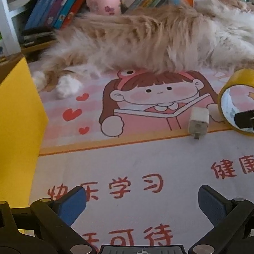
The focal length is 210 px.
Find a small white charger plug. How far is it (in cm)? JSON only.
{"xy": [199, 120], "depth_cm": 25.8}
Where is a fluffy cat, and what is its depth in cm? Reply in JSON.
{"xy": [156, 37], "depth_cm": 36.0}
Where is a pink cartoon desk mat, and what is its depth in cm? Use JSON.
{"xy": [142, 158], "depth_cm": 25.5}
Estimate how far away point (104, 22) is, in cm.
36.7
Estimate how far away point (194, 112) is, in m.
0.269
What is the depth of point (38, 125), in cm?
27.6
